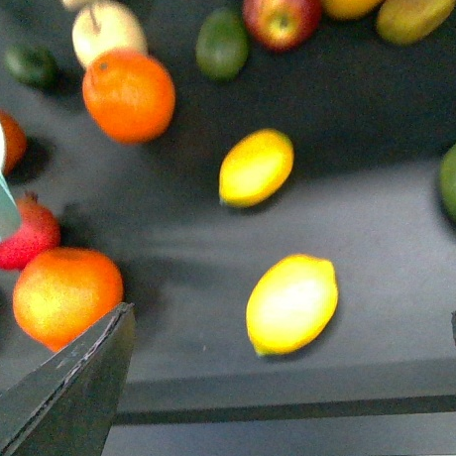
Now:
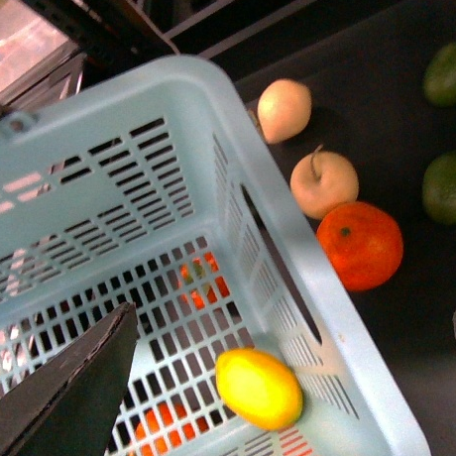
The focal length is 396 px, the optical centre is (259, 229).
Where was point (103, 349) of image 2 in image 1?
on the gripper
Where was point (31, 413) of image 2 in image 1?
on the gripper
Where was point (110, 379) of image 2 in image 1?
on the gripper
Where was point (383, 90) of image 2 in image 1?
out of view
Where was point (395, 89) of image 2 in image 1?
out of view
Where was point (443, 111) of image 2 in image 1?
out of view
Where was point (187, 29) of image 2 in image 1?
out of view
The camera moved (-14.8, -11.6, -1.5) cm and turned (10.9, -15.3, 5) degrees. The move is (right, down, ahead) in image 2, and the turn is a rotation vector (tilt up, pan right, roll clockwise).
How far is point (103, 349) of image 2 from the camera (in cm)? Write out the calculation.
Match in image 1: it moves with the camera, so can't triangulate
Depth ≈ 8.1 cm
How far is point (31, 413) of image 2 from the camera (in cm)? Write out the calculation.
Match in image 1: it moves with the camera, so can't triangulate
Depth ≈ 6.3 cm
